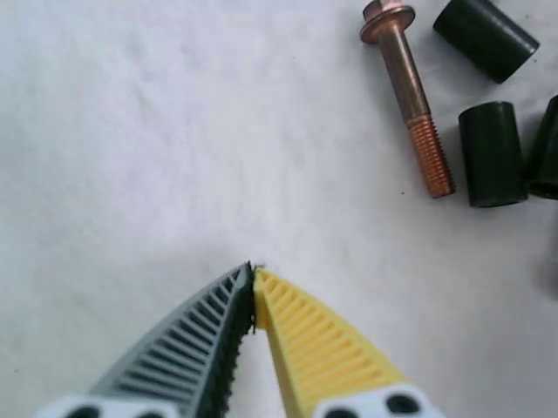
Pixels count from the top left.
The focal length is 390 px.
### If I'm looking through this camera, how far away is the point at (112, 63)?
0.165 m

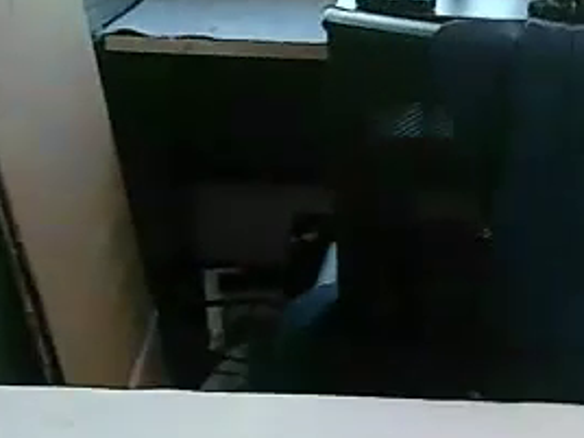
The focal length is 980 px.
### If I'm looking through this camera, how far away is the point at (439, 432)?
0.584 m

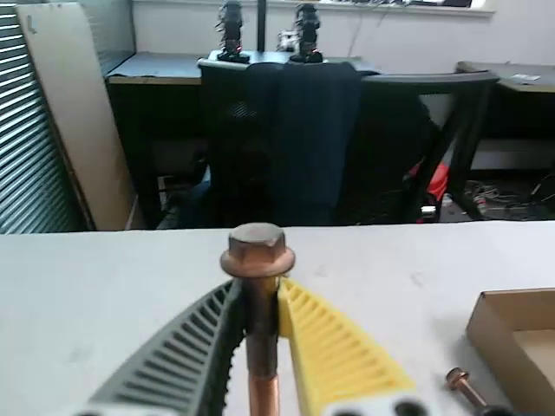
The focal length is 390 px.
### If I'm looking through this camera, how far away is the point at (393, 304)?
0.489 m

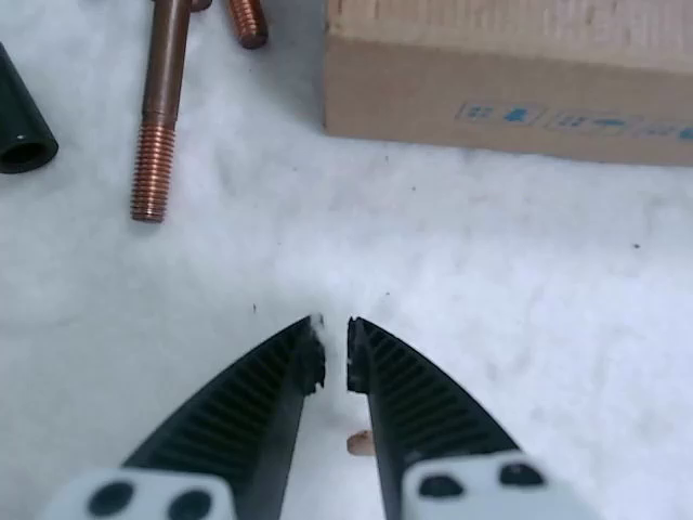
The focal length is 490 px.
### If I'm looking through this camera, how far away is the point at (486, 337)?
0.164 m

